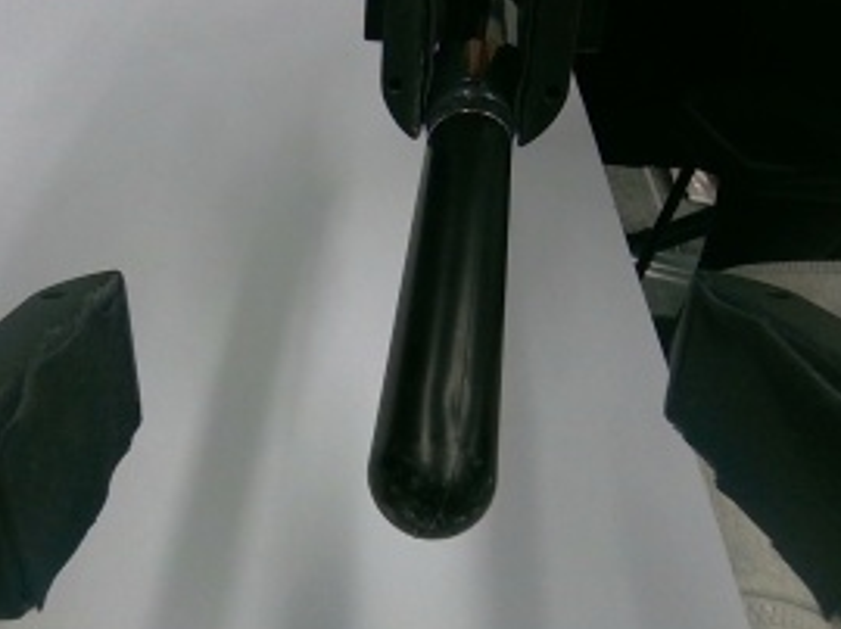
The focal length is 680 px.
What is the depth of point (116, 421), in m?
0.096
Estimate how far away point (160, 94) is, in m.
0.308
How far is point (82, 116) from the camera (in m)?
0.284
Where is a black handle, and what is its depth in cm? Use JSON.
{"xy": [434, 437], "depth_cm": 7.8}
